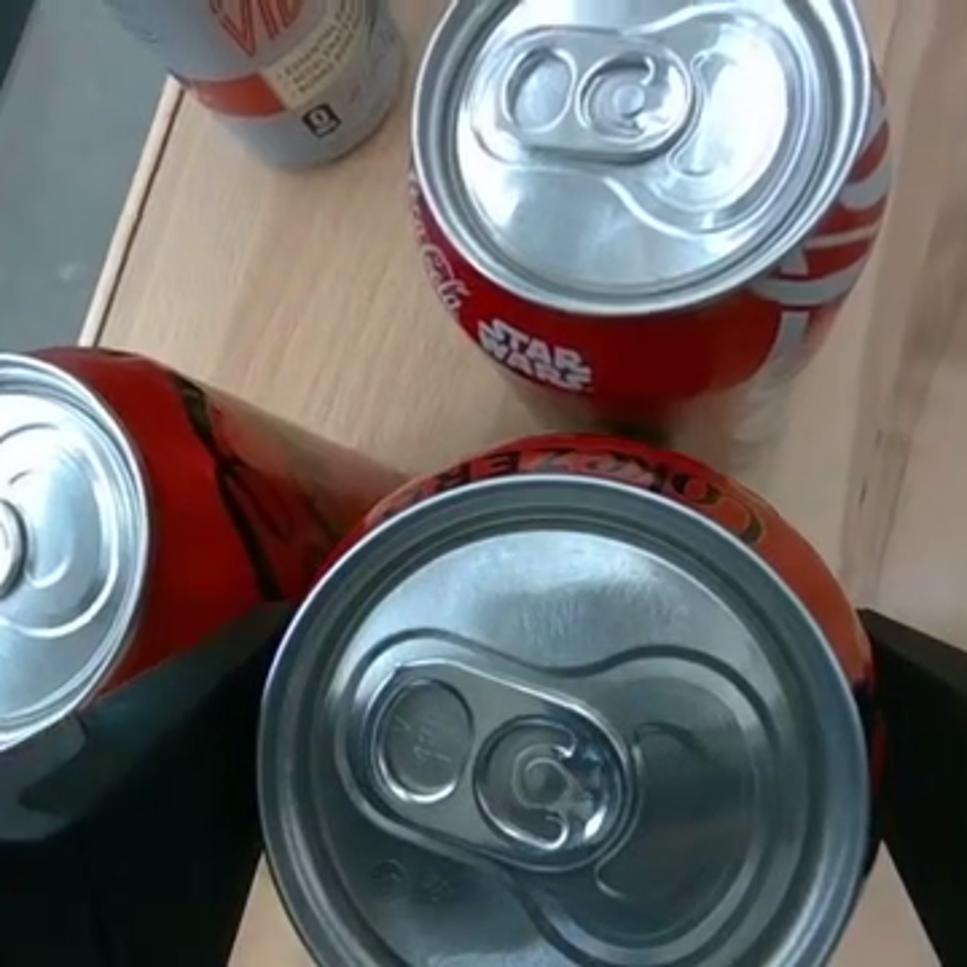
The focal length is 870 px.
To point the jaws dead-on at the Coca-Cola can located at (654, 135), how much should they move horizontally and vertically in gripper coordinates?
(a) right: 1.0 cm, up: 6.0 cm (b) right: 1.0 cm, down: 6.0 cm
a
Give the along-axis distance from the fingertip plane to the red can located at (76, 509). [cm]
1.0 cm.
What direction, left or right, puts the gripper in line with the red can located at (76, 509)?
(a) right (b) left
b
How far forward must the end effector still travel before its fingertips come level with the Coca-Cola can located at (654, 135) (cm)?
1.3 cm.
